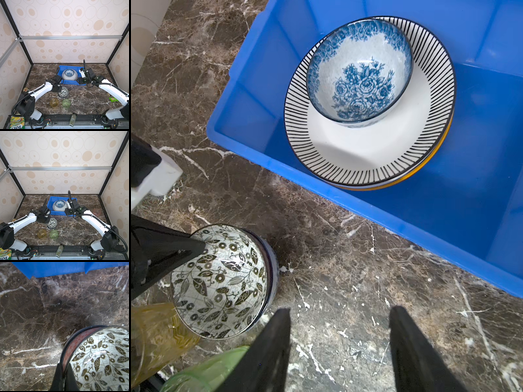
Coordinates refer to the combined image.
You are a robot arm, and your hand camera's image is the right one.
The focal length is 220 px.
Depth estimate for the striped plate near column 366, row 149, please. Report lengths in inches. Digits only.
10.8
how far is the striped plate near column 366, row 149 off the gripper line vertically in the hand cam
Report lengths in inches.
0.4 up
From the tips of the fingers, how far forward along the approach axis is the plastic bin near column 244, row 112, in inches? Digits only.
9.8
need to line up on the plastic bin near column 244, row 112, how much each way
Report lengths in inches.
4.9 to the left and 1.8 up
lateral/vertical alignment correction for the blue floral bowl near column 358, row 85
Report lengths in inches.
1.0 to the right and 3.0 up
